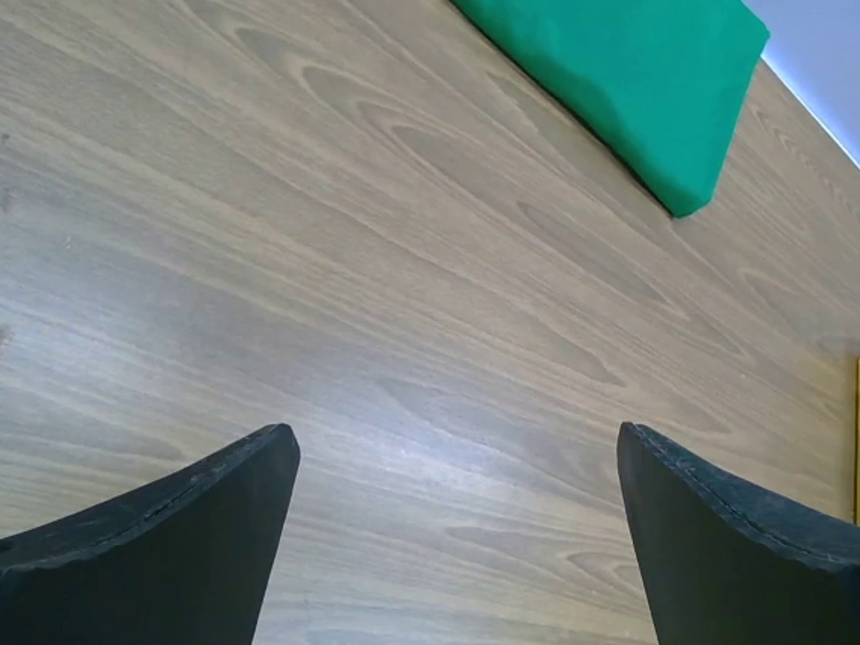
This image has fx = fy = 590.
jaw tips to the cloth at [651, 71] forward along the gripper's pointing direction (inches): 14.5
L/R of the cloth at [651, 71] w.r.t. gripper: right
